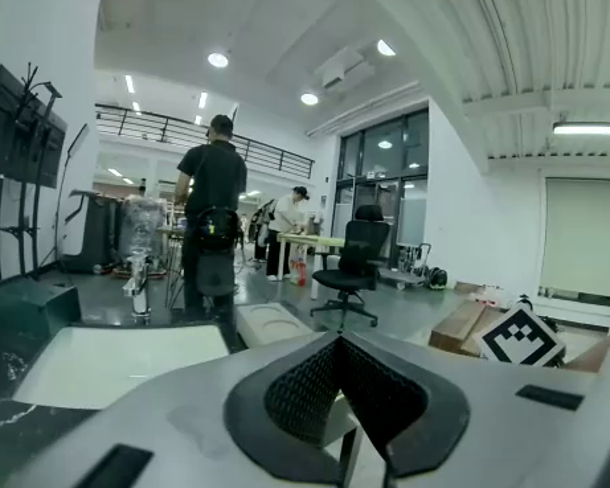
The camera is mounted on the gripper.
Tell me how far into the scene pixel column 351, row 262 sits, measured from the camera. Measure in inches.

78.4

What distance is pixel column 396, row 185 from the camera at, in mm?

4634

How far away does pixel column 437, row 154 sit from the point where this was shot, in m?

3.435

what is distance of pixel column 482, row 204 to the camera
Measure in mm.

2814

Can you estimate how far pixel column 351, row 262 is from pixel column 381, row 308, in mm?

777

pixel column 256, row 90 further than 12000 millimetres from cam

no

